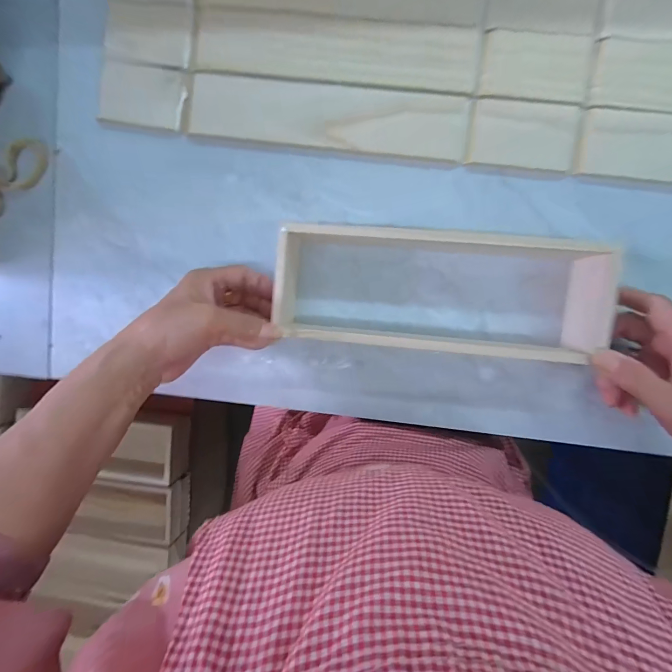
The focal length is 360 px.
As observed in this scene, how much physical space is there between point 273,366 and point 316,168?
0.680 feet

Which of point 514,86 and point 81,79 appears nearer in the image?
point 514,86

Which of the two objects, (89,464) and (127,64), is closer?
(89,464)

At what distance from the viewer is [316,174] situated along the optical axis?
36.2 centimetres

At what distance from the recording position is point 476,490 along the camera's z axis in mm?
215

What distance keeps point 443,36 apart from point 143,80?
29.6 centimetres

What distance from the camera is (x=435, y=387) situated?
1.210 ft

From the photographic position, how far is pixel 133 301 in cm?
38.6

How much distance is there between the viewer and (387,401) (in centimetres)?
37.8

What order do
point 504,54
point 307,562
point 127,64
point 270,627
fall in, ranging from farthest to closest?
point 127,64, point 504,54, point 307,562, point 270,627

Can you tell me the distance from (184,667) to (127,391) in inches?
7.35

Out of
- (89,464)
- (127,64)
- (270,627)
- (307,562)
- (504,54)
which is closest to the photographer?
(270,627)

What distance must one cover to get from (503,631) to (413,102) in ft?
1.29

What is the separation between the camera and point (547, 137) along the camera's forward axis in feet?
1.08

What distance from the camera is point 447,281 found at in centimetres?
35.0

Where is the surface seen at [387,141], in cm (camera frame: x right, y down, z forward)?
(5.0, -19.2, 35.0)

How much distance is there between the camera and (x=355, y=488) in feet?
0.69

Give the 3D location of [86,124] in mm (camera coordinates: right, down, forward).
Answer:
(-265, -225, 377)

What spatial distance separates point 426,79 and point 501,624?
1.336ft

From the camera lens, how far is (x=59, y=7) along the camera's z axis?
0.38 meters

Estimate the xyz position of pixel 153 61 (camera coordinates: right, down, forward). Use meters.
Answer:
(-0.182, -0.274, 0.354)

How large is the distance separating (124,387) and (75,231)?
23.5 cm

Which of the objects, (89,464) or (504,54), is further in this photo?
(504,54)
